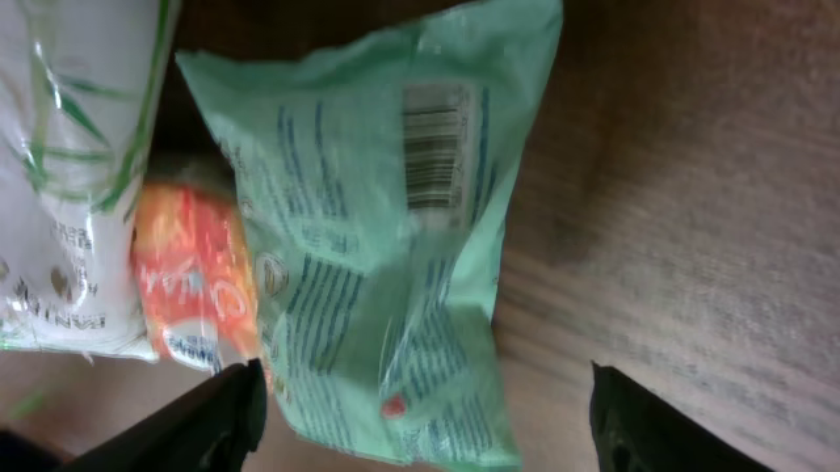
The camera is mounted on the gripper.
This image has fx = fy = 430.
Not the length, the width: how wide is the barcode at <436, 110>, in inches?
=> 0.4
